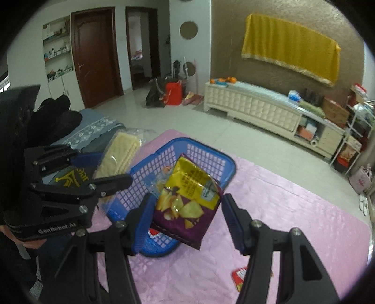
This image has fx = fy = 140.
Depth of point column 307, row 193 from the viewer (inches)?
Its depth is about 13.9 inches.
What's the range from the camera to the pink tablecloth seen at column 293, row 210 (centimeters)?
I'd estimate 31.9 centimeters.
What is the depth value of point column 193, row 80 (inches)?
The depth is 74.3 inches.
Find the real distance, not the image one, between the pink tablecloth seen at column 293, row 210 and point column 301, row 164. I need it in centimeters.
That's roughly 106.1 centimeters.
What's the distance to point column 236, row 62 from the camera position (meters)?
Depth: 1.427 meters.
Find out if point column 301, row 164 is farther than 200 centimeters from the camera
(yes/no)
no
